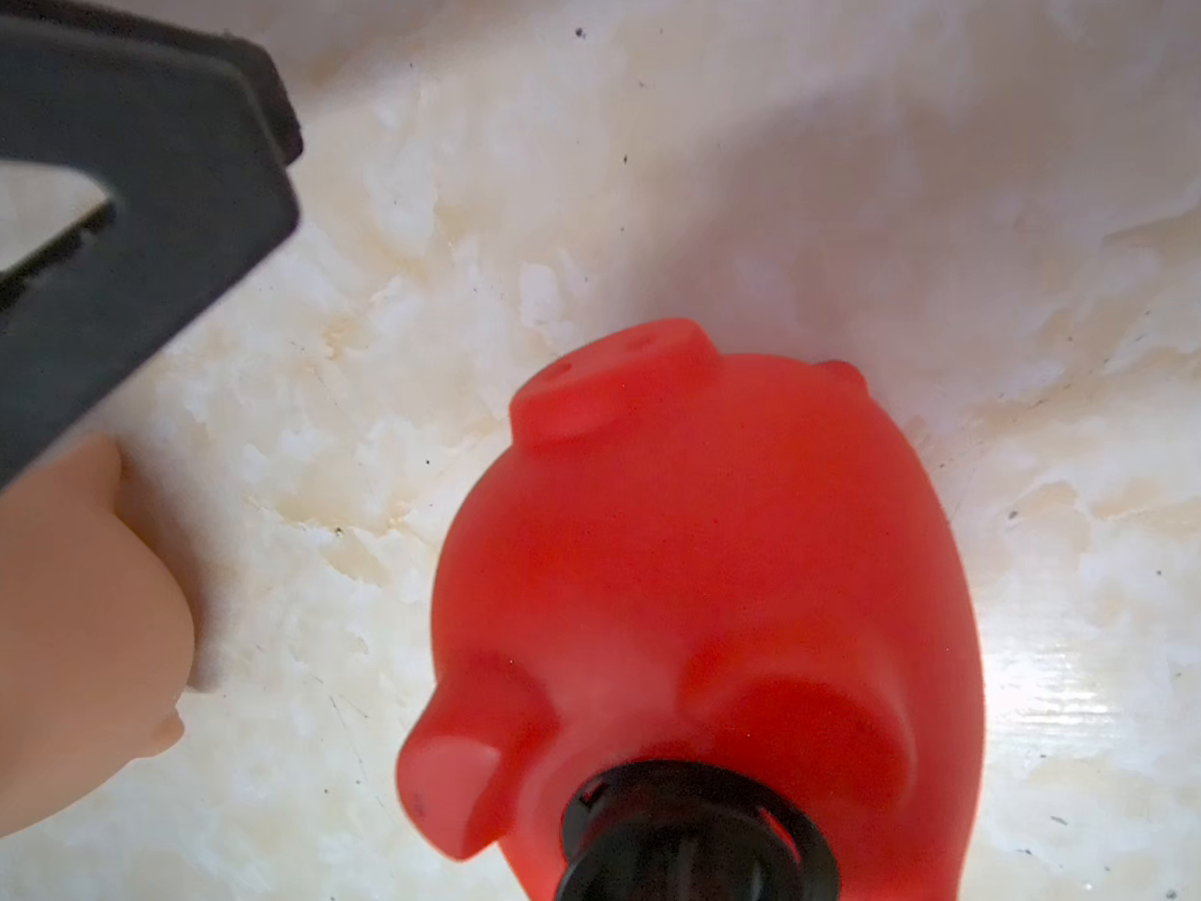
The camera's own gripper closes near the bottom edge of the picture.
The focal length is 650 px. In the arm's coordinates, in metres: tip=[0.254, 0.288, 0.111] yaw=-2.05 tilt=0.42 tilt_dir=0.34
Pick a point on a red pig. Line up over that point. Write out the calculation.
Red pig: pixel (711, 574)
Spot straight below the gripper: (790, 632)
Offset right in the image ≈ 0.002 m
Offset up in the image ≈ 0.043 m
Image right, in the arm's axes = (cos(yaw), sin(yaw)) = (cos(-2.05), sin(-2.05)) = (-0.461, -0.887)
Image up, in the arm's axes = (-sin(yaw), cos(yaw)) = (0.887, -0.461)
Move = offset right × image right + offset up × image up = 0.002 × (-0.461, -0.887) + 0.043 × (0.887, -0.461) = (0.037, -0.022) m
Target = tip + move = (0.254, 0.288) + (0.037, -0.022) = (0.291, 0.266) m
Distance to move = √(0.037² + (-0.022)²) = 0.043 m
Lined up before the move (within 0.02 m)? 0.043 ≥ 0.02, so no
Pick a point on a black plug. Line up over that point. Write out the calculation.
Black plug: pixel (808, 874)
Spot straight below the gripper: (790, 632)
Offset right in the image ≈ 0.018 m
Offset up in the image ≈ 0.003 m
Image right, in the arm's axes = (cos(yaw), sin(yaw)) = (cos(-2.05), sin(-2.05)) = (-0.461, -0.887)
Image up, in the arm's axes = (-sin(yaw), cos(yaw)) = (0.887, -0.461)
Move = offset right × image right + offset up × image up = 0.018 × (-0.461, -0.887) + 0.003 × (0.887, -0.461) = (-0.006, -0.017) m
Target = tip + move = (0.254, 0.288) + (-0.006, -0.017) = (0.248, 0.271) m
Distance to move = √((-0.006)² + (-0.017)²) = 0.018 m
Lined up before the move (within 0.02 m)? 0.018 < 0.02, so yes
